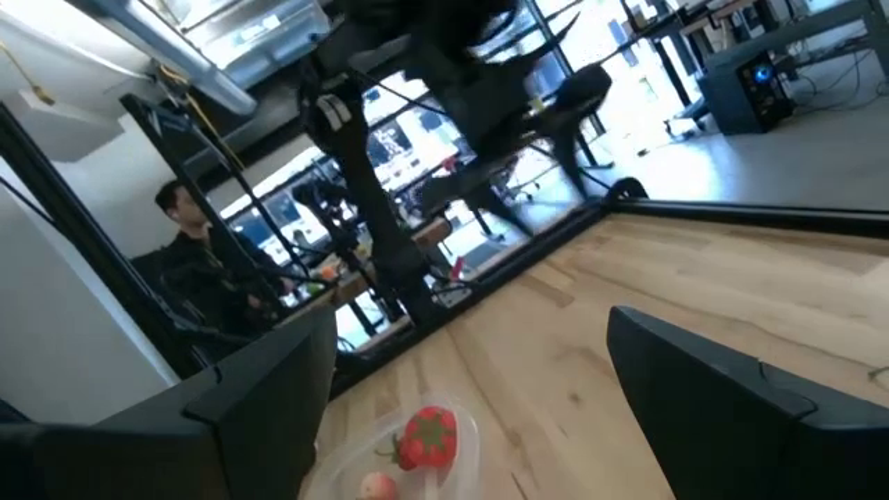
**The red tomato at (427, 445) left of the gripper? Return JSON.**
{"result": true}

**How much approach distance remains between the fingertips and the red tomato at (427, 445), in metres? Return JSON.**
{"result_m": 0.220}

